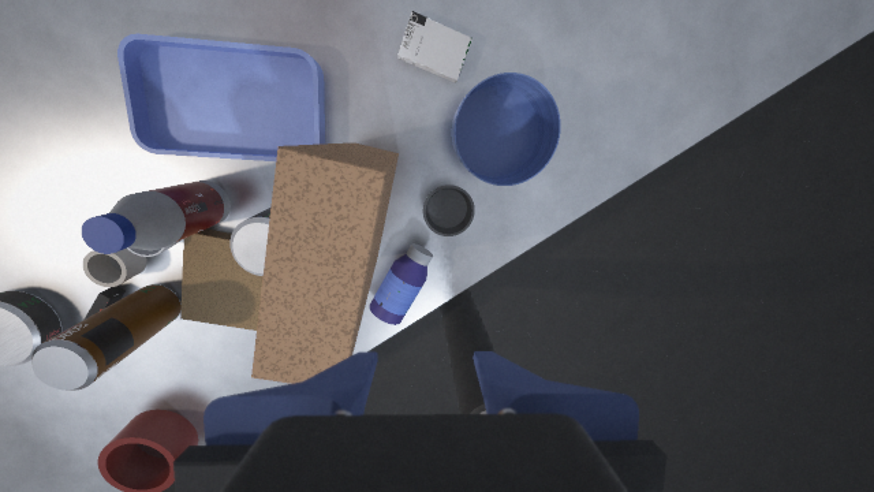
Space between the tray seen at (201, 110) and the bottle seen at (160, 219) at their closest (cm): 2.8
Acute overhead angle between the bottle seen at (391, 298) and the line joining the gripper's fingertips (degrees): 61
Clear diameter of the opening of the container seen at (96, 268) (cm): 3.5
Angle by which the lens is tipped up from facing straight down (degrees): 17
